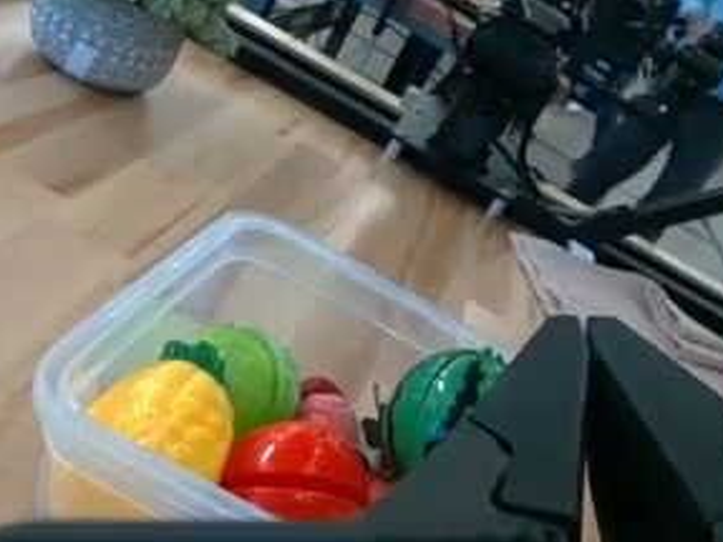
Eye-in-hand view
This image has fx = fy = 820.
Which is nearer to us in this shot, pixel x=391, y=344 or pixel x=424, y=286? Answer in a sentence.
Comparing pixel x=391, y=344 with pixel x=424, y=286, the nearer to the camera is pixel x=391, y=344.
How far does pixel x=570, y=240 lie from the point of view of this shot? Answer in a sentence.
Pixel x=570, y=240 appears at a camera distance of 75.7 centimeters.
Is pixel x=301, y=399 or pixel x=49, y=507 the nearer one? Answer in a sentence.
For pixel x=301, y=399 versus pixel x=49, y=507, closer to the camera is pixel x=49, y=507.
